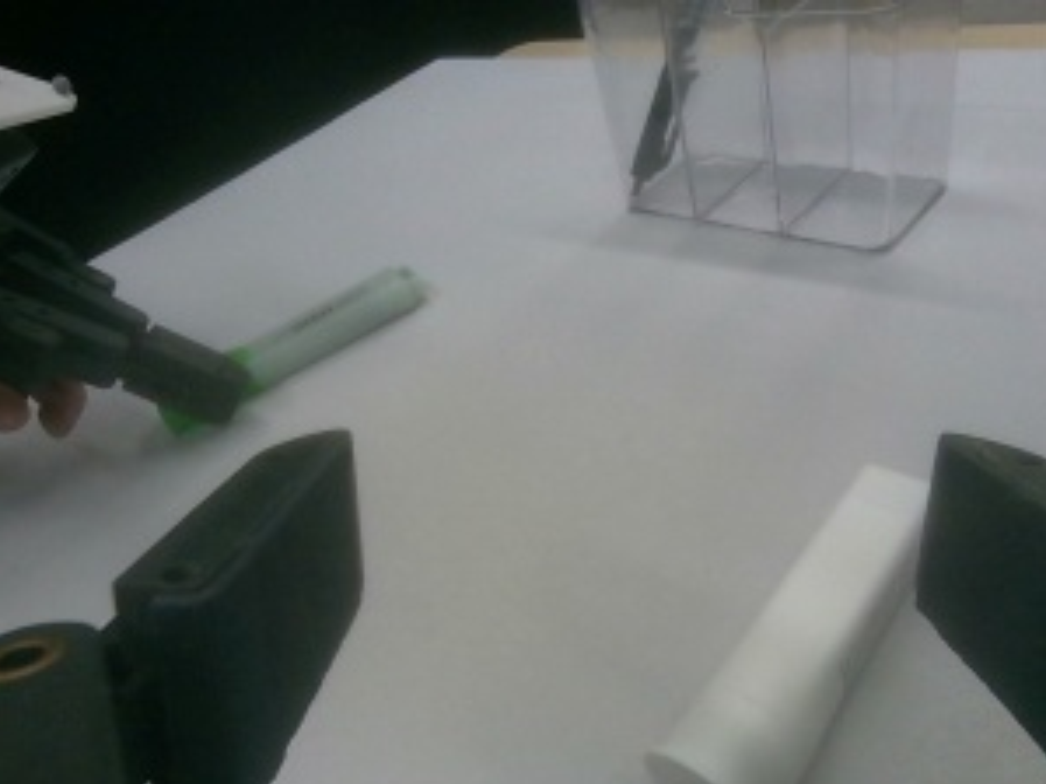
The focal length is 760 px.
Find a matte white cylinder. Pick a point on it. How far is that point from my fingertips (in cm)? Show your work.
Where the fingertips would meet: at (629, 464), depth ~ 11.2 cm
Matte white cylinder: at (799, 666), depth ~ 14.9 cm
Ahead = object depth - fingertip depth = 14.9 - 11.2 = 3.7 cm
Right of the fingertips ~ 3.6 cm
Down from the fingertips ~ 4.2 cm
Straight-line distance = sqrt(ahead**2 + right**2 + down**2) = sqrt(3.7**2 + 3.6**2 + 4.2**2) = 6.7 cm
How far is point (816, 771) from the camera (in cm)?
15.5
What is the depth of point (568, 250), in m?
0.344
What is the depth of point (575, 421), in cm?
25.6
